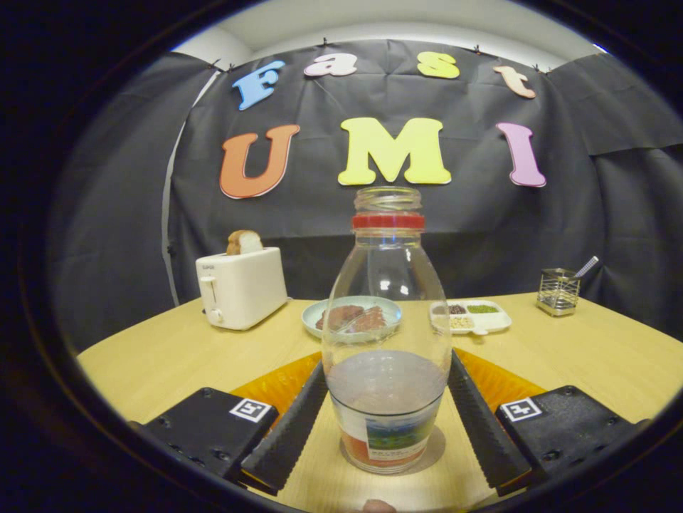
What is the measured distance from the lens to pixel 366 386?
0.09 meters

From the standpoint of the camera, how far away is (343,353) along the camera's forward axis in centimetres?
9.3

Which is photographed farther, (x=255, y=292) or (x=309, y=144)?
(x=309, y=144)

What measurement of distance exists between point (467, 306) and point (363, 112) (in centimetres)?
74.4

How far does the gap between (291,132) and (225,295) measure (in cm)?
62.4

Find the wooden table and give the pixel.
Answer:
(161,363)

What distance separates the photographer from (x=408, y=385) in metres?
0.08

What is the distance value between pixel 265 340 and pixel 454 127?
0.84 metres

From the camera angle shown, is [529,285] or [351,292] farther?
[529,285]

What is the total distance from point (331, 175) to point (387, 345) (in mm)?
655

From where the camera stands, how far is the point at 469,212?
0.59 m

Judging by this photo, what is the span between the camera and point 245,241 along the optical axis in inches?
19.22

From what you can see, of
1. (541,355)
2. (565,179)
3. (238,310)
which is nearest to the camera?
(541,355)

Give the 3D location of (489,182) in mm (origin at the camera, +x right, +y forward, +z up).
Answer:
(436, 574, 272)

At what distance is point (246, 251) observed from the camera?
48.4 centimetres

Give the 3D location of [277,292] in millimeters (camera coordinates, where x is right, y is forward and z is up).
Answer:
(-153, 532, -94)

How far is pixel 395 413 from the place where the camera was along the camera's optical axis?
0.267ft

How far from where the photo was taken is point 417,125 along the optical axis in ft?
2.01
